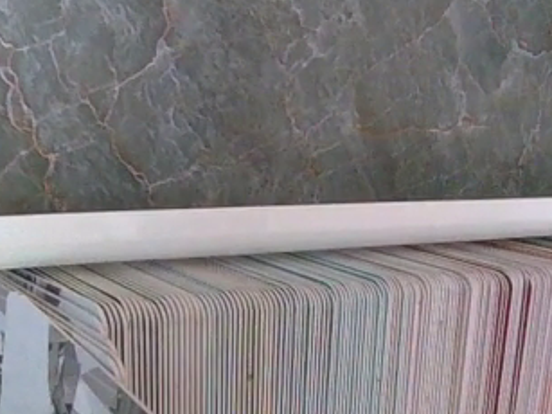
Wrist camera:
If you measured from the camera, how much farther would the surface at column 407, row 56 be than the surface at column 115, row 191, in inches? Tell me briefly.
It's 1.2 inches farther away.
How far apart, point to point, are the surface at column 380, row 134 and the surface at column 115, row 191, in inches? Tell me briefly.
My estimate is 2.7 inches.
Please report the distance between the lens and the surface at column 380, row 134. Report lengths in inches. Tell me briefly.
7.1 inches or so.
